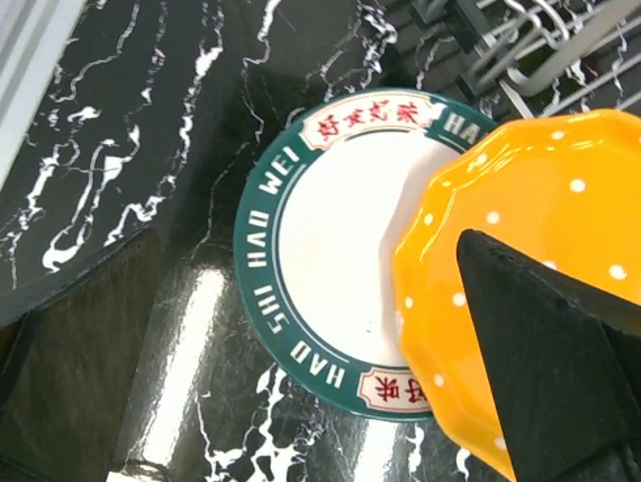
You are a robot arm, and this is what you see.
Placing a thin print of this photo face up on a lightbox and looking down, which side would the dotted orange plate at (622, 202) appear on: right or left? Right
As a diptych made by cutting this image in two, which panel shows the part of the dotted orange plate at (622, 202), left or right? Right
